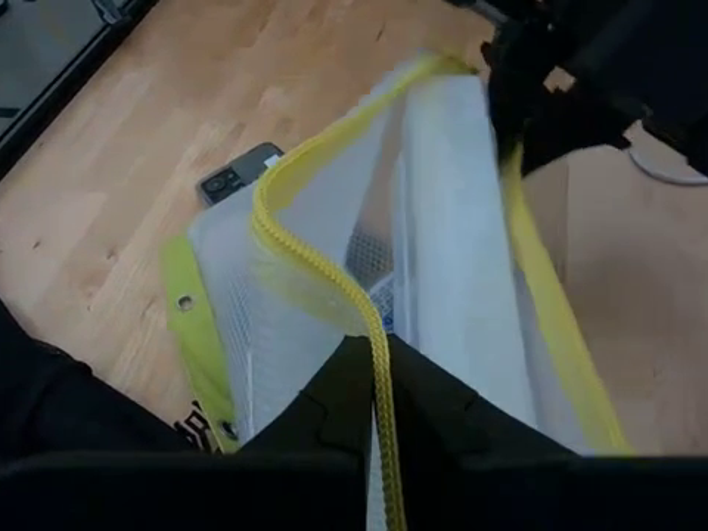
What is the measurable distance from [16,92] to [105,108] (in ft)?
8.40

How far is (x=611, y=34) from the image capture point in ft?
0.53

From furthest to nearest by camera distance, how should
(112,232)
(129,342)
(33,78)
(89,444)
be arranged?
(33,78), (112,232), (129,342), (89,444)

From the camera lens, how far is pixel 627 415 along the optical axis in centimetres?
24.3

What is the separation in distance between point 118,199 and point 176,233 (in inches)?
2.90

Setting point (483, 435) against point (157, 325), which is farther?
point (157, 325)

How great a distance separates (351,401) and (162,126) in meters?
0.43

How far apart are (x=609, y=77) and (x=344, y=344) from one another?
0.14 m

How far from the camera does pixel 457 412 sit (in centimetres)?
6.9

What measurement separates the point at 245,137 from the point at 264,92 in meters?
0.06

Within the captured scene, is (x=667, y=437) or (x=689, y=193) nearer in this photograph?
(x=667, y=437)

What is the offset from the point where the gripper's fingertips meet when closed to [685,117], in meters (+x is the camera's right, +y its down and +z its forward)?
(0.110, -0.071, 0.061)

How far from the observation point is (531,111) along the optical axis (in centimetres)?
22.3

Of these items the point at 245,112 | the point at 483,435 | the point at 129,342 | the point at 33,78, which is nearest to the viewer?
the point at 483,435

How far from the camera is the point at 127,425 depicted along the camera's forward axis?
0.759 feet

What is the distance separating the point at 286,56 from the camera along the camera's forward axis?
1.561 feet

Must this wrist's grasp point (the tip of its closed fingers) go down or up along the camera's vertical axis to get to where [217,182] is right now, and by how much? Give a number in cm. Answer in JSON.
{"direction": "up", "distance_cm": 8.4}

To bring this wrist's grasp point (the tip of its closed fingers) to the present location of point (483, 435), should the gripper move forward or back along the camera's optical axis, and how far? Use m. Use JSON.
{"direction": "back", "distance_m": 0.048}

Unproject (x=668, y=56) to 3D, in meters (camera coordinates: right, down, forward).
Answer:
(0.102, -0.068, 0.160)

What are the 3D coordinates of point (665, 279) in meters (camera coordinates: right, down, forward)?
(0.180, 0.008, 0.285)

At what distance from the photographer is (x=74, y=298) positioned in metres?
0.33

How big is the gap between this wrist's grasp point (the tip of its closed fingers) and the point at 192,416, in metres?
0.20

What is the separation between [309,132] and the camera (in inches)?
15.87

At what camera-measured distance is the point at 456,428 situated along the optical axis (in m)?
0.06

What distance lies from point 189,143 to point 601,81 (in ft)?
1.11

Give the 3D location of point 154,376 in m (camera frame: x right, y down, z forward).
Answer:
(-0.123, 0.068, 0.285)

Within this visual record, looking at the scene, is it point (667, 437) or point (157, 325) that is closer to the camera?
point (667, 437)
